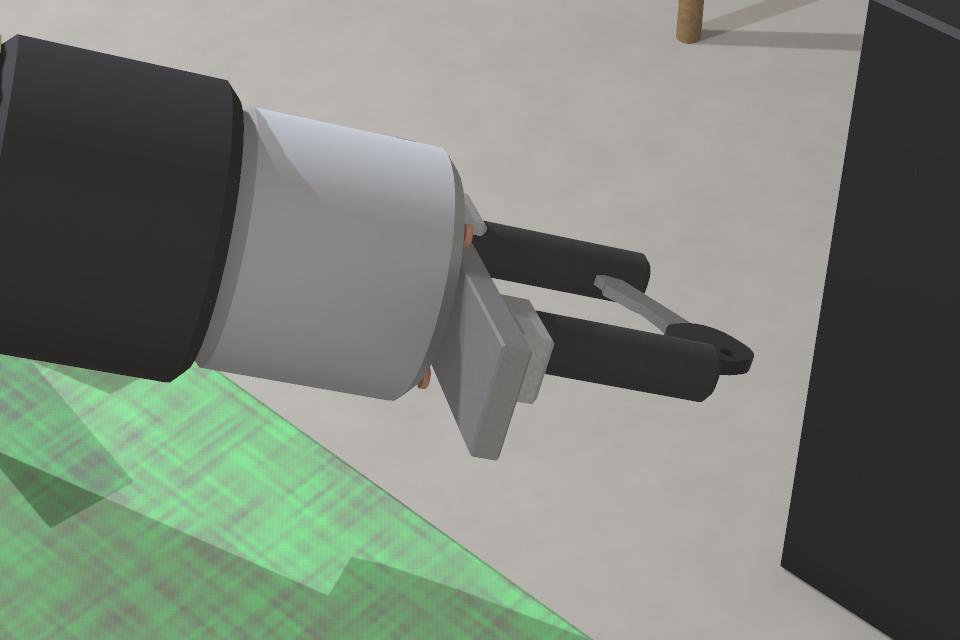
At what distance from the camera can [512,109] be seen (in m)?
2.076

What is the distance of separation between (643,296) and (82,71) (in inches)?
5.47

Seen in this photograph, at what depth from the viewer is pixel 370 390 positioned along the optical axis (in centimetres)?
40.1

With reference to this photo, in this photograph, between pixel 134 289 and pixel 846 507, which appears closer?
pixel 134 289

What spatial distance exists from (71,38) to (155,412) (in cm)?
165.3

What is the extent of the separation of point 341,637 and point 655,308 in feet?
0.526

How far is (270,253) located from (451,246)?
1.45 inches

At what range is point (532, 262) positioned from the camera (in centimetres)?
44.1

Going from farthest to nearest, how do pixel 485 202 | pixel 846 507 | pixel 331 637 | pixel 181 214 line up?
pixel 485 202 > pixel 846 507 > pixel 331 637 > pixel 181 214

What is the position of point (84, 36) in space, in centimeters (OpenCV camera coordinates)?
(-44.8, -32.1, 217.9)

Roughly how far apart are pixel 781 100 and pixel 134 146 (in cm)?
177.2

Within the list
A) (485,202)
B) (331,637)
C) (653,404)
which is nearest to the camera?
(331,637)

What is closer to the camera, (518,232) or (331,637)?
(518,232)

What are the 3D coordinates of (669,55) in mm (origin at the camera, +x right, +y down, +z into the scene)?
(211, -294, 2142)

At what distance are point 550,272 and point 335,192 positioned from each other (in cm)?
7.7

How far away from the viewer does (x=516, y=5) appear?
2214mm

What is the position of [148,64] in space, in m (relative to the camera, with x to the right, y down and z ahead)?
(-0.067, -0.051, 0.387)

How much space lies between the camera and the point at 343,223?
0.380 metres

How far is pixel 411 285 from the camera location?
1.261 ft

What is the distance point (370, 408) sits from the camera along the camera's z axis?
5.781ft

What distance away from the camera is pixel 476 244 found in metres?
0.436

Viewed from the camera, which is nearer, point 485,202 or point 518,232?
point 518,232

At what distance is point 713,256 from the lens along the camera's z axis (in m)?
1.904
